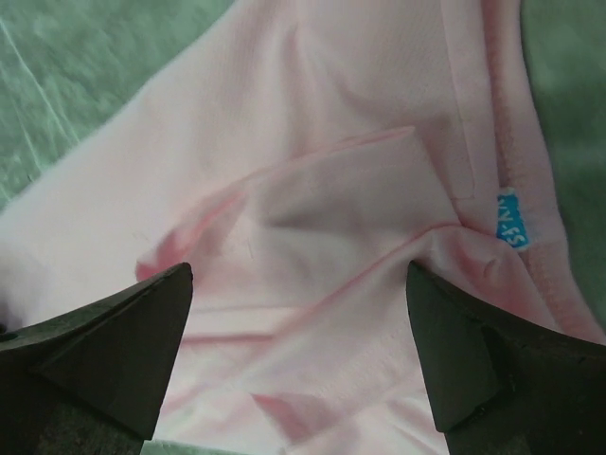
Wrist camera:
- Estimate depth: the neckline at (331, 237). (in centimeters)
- I'd say 14.9 centimeters.
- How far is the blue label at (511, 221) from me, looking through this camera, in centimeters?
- Somewhere near 12.5 centimeters.
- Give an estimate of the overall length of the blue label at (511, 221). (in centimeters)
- Estimated 2.1 centimeters.
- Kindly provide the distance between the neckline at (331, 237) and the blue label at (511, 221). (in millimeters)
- It's about 65 millimeters.
